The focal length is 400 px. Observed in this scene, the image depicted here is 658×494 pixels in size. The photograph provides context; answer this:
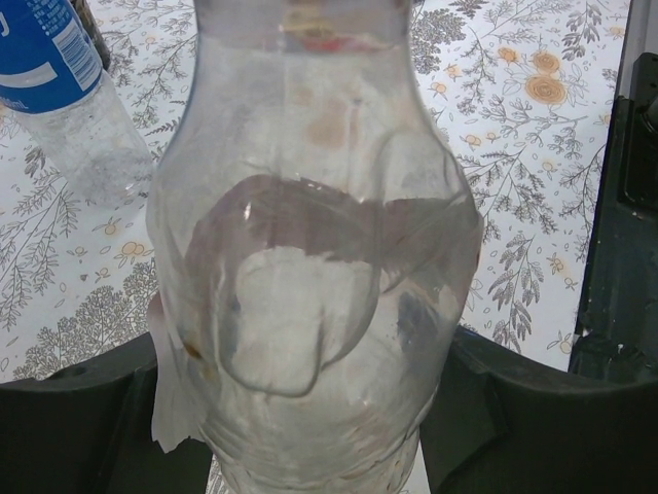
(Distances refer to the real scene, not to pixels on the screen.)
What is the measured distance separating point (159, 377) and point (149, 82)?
1.238 ft

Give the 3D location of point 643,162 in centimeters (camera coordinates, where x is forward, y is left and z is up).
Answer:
(35.1, -28.4, 7.8)

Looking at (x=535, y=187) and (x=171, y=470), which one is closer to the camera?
(x=171, y=470)

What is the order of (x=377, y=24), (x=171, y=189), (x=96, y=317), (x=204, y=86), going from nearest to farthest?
(x=96, y=317) → (x=171, y=189) → (x=204, y=86) → (x=377, y=24)

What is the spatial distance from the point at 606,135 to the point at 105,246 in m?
0.445

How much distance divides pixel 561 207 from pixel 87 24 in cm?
43.5

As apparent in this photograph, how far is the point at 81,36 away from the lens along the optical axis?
22.9cm

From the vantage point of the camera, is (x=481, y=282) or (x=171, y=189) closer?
(x=481, y=282)

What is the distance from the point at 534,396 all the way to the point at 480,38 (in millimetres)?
460

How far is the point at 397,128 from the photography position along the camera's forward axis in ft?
1.181

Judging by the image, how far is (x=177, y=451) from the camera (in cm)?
9.1

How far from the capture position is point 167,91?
378mm

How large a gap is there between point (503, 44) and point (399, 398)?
1.473 ft

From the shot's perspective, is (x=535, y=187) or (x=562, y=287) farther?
(x=535, y=187)

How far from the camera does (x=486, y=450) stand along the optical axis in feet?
0.249

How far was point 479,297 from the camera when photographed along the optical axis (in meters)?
0.295

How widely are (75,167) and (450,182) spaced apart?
0.943 feet

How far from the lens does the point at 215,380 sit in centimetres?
8.3

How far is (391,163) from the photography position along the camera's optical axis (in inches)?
13.03

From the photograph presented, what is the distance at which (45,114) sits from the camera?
23.6 cm

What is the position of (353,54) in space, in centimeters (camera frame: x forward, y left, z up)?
(39.0, -3.1, 19.1)

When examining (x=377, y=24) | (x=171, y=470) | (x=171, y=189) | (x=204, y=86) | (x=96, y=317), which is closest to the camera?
(x=171, y=470)

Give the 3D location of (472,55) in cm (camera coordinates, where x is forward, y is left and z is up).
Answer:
(41.2, -15.6, 20.1)
